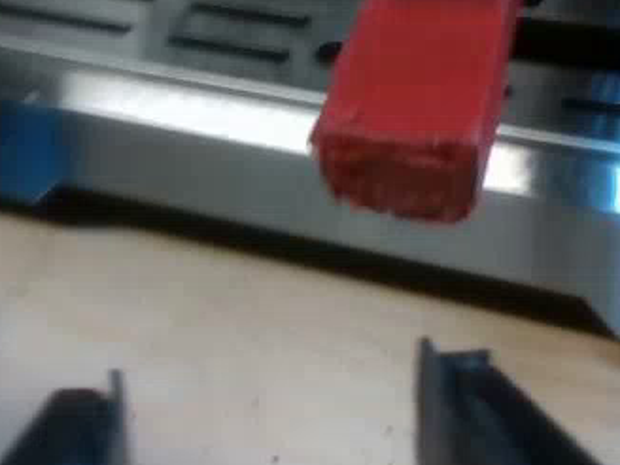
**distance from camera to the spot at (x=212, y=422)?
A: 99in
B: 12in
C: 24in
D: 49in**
B

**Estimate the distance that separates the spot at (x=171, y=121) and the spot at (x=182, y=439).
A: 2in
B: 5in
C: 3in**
C

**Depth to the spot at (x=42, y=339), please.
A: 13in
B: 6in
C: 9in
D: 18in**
A

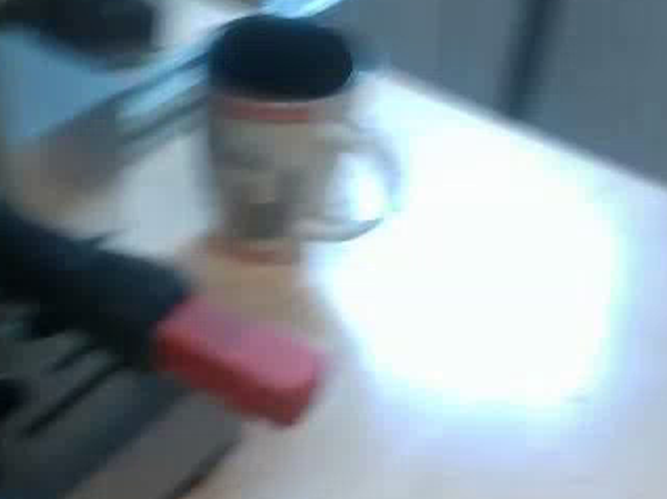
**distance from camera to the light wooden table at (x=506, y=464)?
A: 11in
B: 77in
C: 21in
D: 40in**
C

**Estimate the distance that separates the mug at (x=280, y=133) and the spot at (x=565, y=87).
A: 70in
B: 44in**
B

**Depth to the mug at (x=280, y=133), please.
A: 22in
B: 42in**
A

